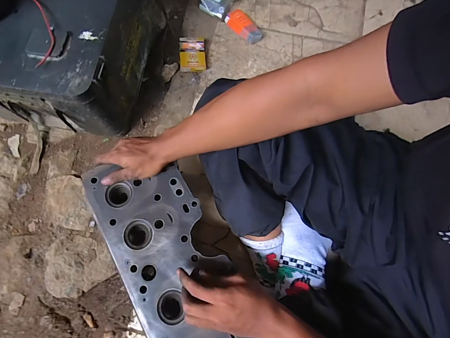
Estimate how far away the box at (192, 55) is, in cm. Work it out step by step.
Endpoints: (193, 39), (193, 72)
Actual size ≈ 9.1 cm
Size in the image = 72 − 39 = 33 px
Focal length ≈ 260 px
Distance from the camera = focal length × actual size ÷ size in the image = 260 × 9.1 ÷ 33 = 71.7 cm
